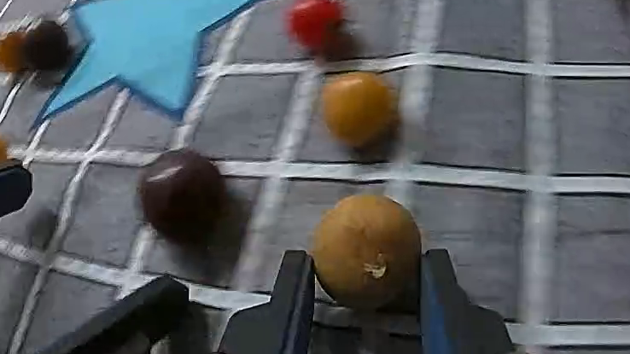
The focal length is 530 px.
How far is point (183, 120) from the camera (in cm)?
17.9
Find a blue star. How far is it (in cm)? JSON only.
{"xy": [141, 32], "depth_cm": 21.7}
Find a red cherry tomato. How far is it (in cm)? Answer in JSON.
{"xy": [312, 21], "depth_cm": 17.4}
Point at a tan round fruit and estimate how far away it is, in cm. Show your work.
Pixel: (368, 245)
Opposite edges: (349, 197), (386, 306)
Apparent size = √((386 - 349)² + (306 - 197)²) = 115 px
Real size ≈ 2.6 cm
Depth = focal length × real size / apparent size = 530 × 2.6 / 115 = 12.0 cm
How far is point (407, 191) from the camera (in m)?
0.145
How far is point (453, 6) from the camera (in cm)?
18.6
